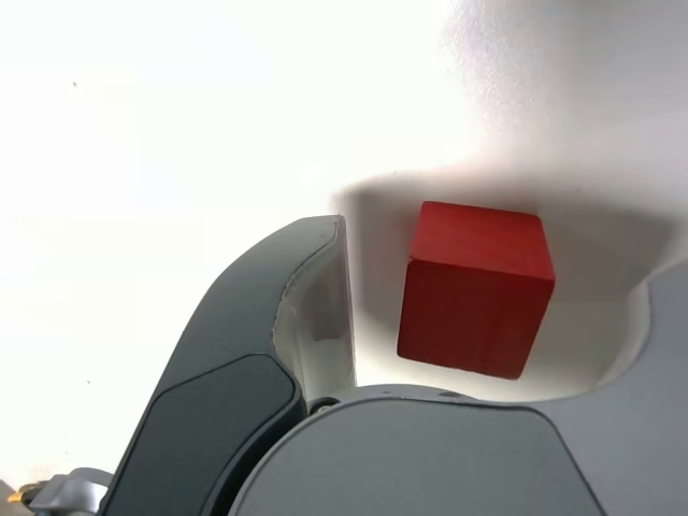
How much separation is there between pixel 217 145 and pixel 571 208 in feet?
0.419

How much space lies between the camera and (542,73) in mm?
119

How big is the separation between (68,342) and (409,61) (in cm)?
26.2

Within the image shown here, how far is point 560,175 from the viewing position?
0.133 m

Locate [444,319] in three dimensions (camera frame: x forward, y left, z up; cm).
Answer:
(12.1, -3.0, -1.8)

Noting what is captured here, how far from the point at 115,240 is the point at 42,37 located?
88 millimetres

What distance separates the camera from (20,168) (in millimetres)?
194

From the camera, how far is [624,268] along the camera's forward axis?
0.472 feet

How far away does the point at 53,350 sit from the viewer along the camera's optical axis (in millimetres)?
274

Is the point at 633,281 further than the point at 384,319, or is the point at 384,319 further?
the point at 384,319

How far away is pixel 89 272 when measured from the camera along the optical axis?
221mm

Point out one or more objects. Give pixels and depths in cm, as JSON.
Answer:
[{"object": "red cube", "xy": [477, 289], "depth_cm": 11.4}]

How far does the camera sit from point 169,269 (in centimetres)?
20.3

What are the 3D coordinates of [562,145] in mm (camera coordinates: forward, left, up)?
(128, -68, 35)

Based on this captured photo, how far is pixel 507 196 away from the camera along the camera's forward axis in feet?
0.462

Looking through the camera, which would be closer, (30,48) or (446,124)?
(446,124)

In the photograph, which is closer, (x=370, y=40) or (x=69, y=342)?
(x=370, y=40)

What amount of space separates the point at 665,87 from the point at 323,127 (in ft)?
0.328
